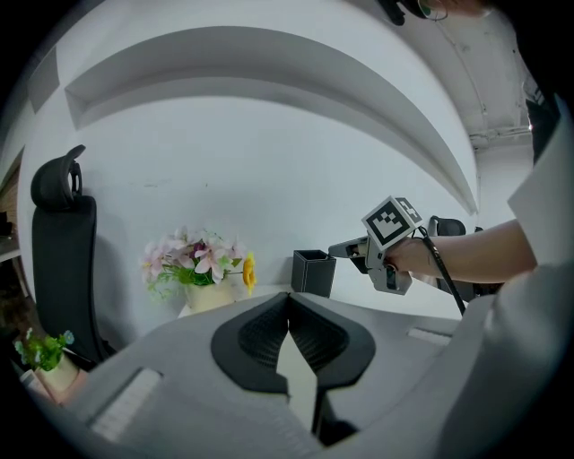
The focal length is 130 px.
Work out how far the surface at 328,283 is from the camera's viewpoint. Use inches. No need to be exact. approx. 13 in
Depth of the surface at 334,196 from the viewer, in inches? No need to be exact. approx. 17 in
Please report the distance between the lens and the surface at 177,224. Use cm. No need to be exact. approx. 31 cm
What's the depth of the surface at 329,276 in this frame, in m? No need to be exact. approx. 0.33 m
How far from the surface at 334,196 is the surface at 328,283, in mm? approx. 269 mm
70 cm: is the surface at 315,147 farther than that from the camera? nope
